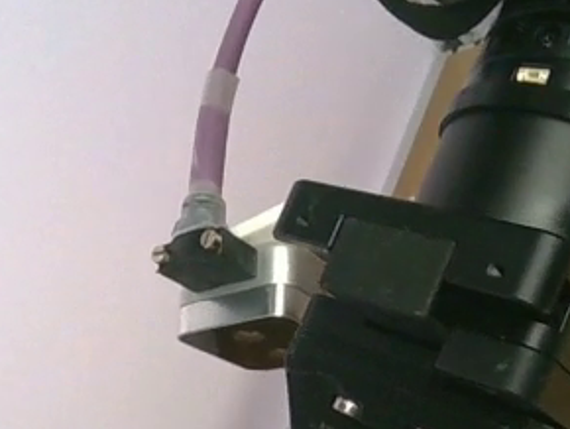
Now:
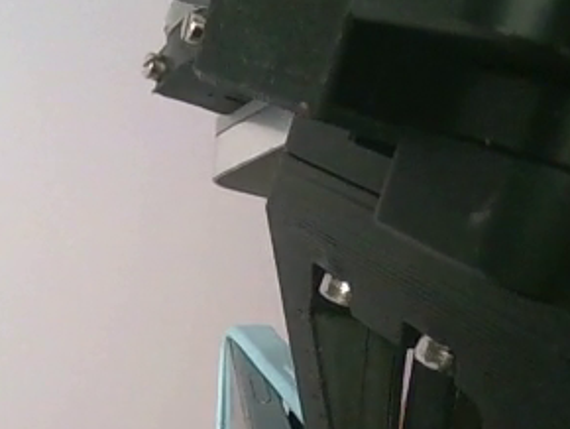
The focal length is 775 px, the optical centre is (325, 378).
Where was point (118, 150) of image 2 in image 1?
[35, 281]
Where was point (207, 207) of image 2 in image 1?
[107, 335]
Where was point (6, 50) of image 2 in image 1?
out of view
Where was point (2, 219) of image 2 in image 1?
out of view
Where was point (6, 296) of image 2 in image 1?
out of view
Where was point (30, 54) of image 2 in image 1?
out of view
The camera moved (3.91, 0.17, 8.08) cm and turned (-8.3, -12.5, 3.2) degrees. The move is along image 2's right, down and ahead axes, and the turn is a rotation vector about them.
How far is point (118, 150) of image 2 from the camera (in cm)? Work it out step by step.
In image 1: (35, 281)
Lens distortion: small
With the camera's turn undone = (35, 281) rotated by (8.3, 12.5, -3.2) degrees = (203, 184)
Disparity in x = 203 - 118 = 85 px
Pixels from centre = 203 - 325 = -122 px
Depth = (focal length * move right - pixels from centre * move ahead) / disparity = (775 * 3.91 - (-122) * 8.08) / 85 = (3030.25 - (-985.76)) / 85 = 4016.01 / 85 = 47.2 cm
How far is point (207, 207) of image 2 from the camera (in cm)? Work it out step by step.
In image 1: (107, 335)
Lens distortion: small
With the camera's turn undone = (107, 335) rotated by (8.3, 12.5, -3.2) degrees = (274, 231)
Disparity in x = 274 - 207 = 67 px
Pixels from centre = 274 - 325 = -51 px
Depth = (focal length * move right - pixels from centre * move ahead) / disparity = (775 * 3.91 - (-51) * 8.08) / 67 = (3030.25 - (-412.08)) / 67 = 3442.33 / 67 = 51.4 cm
